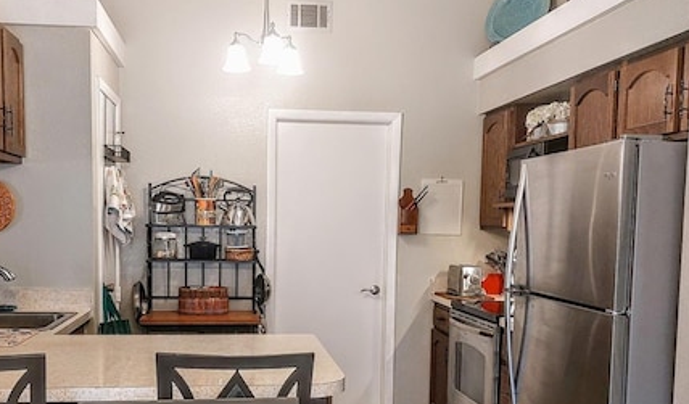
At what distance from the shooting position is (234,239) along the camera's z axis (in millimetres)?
3594

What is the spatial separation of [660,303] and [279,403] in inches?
58.2

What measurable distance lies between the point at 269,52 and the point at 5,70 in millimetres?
1353

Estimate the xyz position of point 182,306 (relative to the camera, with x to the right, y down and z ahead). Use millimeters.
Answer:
(-1062, 685, 3355)

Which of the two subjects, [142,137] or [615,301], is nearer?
[615,301]

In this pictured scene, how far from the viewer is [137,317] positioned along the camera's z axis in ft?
11.0

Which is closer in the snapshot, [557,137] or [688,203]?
[688,203]

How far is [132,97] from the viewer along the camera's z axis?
3.42 metres

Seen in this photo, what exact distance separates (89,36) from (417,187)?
2321 millimetres

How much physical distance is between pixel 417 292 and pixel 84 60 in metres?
2.62

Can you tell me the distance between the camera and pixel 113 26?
3163 mm

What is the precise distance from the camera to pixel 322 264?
379cm

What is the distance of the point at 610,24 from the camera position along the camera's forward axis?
2617 mm

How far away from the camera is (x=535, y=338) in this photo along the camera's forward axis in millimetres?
2354

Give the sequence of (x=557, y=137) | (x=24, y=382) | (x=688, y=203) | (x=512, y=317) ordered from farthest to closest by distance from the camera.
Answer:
(x=557, y=137) → (x=512, y=317) → (x=688, y=203) → (x=24, y=382)

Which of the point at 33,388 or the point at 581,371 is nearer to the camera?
the point at 33,388

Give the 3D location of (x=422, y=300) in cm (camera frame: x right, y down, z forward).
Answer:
(54, 70, 385)

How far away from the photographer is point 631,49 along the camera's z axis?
8.15 feet

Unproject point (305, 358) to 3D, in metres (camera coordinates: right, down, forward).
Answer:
(-0.11, 0.43, 1.46)

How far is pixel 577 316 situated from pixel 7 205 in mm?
2788

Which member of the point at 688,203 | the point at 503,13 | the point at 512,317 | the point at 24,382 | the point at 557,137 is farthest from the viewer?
the point at 503,13

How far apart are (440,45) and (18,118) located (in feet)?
9.03

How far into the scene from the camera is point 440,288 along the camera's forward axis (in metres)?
3.88
